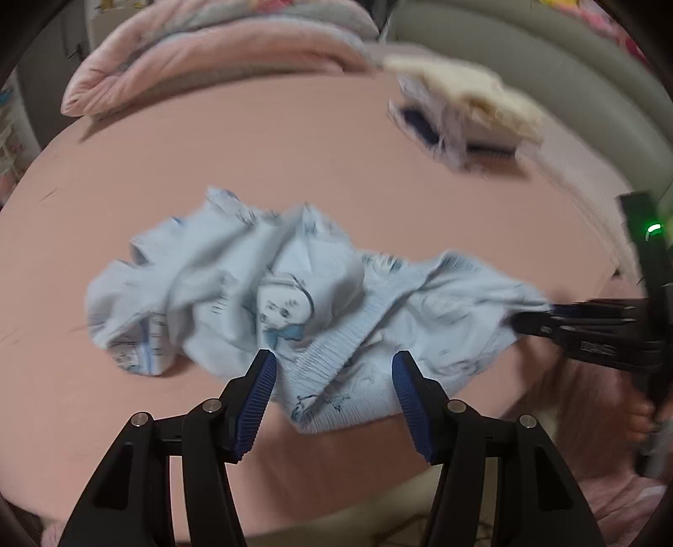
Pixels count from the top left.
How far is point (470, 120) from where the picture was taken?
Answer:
25.7 cm
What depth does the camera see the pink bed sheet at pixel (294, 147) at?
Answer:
31.3 cm
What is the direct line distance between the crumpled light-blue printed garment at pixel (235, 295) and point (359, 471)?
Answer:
13.7 cm
